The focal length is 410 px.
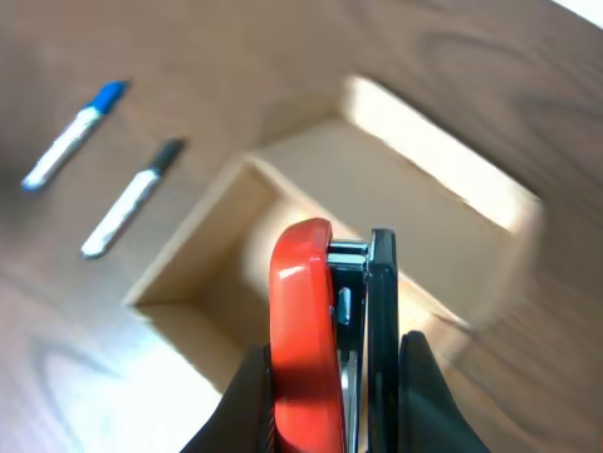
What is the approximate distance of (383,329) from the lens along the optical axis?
7.5 centimetres

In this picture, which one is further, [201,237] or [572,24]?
[572,24]

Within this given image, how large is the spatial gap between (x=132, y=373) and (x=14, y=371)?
0.122m

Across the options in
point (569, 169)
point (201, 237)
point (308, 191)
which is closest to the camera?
point (308, 191)

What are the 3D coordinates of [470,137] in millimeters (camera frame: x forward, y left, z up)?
(367, -158, 83)

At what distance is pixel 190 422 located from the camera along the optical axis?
1.237ft

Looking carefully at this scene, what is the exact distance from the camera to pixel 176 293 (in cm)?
35.0

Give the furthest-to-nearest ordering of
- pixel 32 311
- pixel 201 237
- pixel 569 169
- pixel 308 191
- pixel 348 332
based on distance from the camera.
pixel 32 311 > pixel 569 169 > pixel 201 237 > pixel 308 191 > pixel 348 332

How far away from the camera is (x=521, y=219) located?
0.351 meters

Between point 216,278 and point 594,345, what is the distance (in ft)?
1.106

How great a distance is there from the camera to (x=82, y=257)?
0.418 m

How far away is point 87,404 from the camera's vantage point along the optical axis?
39.7 centimetres

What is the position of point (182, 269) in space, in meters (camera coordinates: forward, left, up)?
(0.327, 0.092, -0.034)

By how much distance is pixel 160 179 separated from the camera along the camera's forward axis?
0.414m

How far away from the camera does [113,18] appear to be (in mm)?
450

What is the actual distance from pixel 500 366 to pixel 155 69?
0.439 metres

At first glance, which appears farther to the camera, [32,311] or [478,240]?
[32,311]

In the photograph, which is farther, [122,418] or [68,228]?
[68,228]

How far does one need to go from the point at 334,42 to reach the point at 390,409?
15.74 inches

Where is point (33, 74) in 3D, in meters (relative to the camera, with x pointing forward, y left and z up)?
(0.457, 0.287, 0.163)

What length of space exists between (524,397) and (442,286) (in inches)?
6.02

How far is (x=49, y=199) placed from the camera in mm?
433

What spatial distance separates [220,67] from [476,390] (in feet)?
1.279
